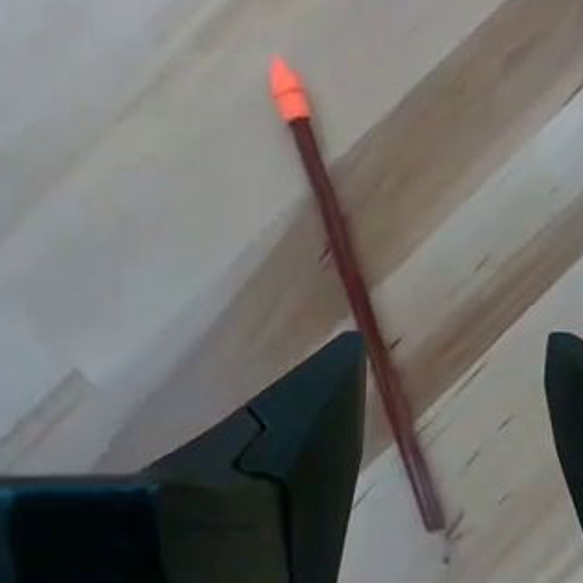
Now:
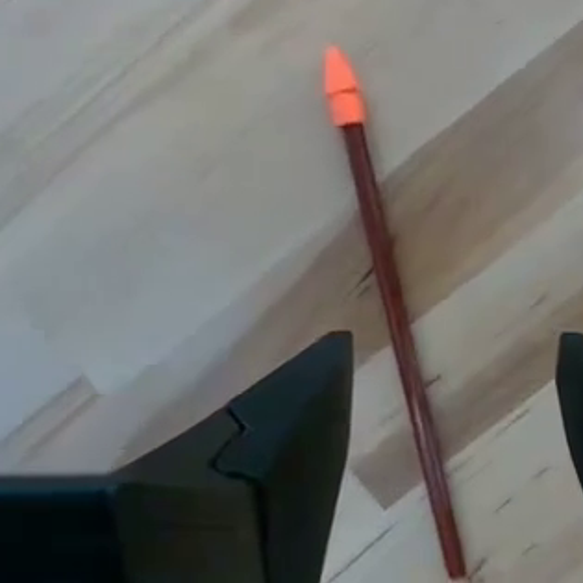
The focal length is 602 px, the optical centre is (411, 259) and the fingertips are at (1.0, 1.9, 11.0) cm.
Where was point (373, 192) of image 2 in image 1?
[324, 178]
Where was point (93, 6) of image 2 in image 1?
[76, 41]
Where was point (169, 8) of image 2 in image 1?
[141, 37]
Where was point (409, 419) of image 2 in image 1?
[377, 384]
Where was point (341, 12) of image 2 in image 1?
[287, 25]
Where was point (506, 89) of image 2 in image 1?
[432, 77]
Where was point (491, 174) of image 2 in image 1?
[427, 152]
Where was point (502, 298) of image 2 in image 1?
[449, 262]
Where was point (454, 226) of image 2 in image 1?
[399, 201]
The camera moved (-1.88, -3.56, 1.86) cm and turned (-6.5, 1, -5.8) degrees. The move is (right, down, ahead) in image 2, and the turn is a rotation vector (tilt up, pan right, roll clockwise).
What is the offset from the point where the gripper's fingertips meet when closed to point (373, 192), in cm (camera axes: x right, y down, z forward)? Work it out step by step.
Same point in image 1: (324, 178)
Lens distortion: small
With the camera's turn undone = (324, 178) rotated by (6.5, -1, 5.8) degrees = (324, 98)
Parallax in y = 98 − 192 = -94 px
Pixels from centre = 98 − 259 = -161 px
Depth = (focal length × move down − pixels from centre × move ahead) ÷ parallax = (602 × (-3.56) − (-161) × 1.86) ÷ (-94) = (-2143.12 − (-299.46)) ÷ (-94) = -1843.66 ÷ (-94) = 19.6 cm
Right of the camera = (x − centre x) × depth ÷ focal length = (373 − 411) × 19.6 ÷ 602 = -1.2 cm
Down from the camera = (y − centre y) × depth ÷ focal length = (192 − 259) × 19.6 ÷ 602 = -2.2 cm
From the fingertips = (right, down, depth) − fingertips = (-1.2, -2.2, 19.6) − (1.0, 1.9, 11.0) = (-2.2, -4.1, 8.6) cm
Would closing now pinch that exact spot? no
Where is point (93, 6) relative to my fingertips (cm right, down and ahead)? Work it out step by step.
Same point in image 1: (76, 41)
Lens distortion: small
With the camera's turn undone = (76, 41) rotated by (6.5, -1, 5.8) degrees = (73, -79)
Parallax in y = -79 − 6 = -85 px
Pixels from centre = -79 − 259 = -338 px
Depth = (focal length × move down − pixels from centre × move ahead) ÷ parallax = (602 × (-3.56) − (-338) × 1.86) ÷ (-85) = (-2143.12 − (-628.68)) ÷ (-85) = -1514.44 ÷ (-85) = 17.8 cm
Right of the camera ≈ -9.5 cm
Down from the camera ≈ -7.6 cm
From the fingertips = (right, down, depth) − fingertips = (-9.5, -7.6, 17.8) − (1.0, 1.9, 11.0) = (-10.5, -9.5, 6.8) cm
Would closing now pinch that exact spot? no
